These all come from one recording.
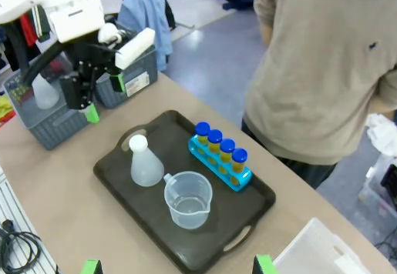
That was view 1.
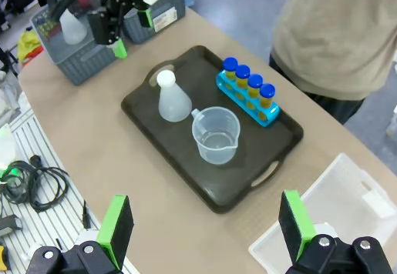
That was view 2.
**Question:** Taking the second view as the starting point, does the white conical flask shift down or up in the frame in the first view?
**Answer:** down

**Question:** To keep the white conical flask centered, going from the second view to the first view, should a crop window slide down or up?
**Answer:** down

